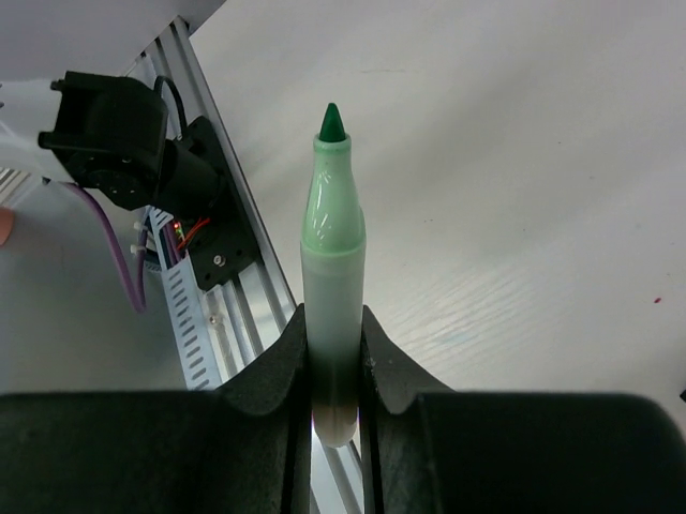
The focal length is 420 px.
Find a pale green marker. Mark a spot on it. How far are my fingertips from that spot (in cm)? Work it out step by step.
Where the fingertips would meet: at (335, 316), depth ~ 14.9 cm
Pale green marker: at (334, 236), depth ~ 8.5 cm
Ahead = object depth - fingertip depth = 8.5 - 14.9 = -6.4 cm
Right of the fingertips ~ 0.1 cm
Down from the fingertips ~ -2.5 cm
Straight-line distance = sqrt(ahead**2 + right**2 + down**2) = sqrt((-6.4)**2 + 0.1**2 + (-2.5)**2) = 6.9 cm
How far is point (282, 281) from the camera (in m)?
0.356
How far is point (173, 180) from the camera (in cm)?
35.9
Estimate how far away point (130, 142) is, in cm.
29.9
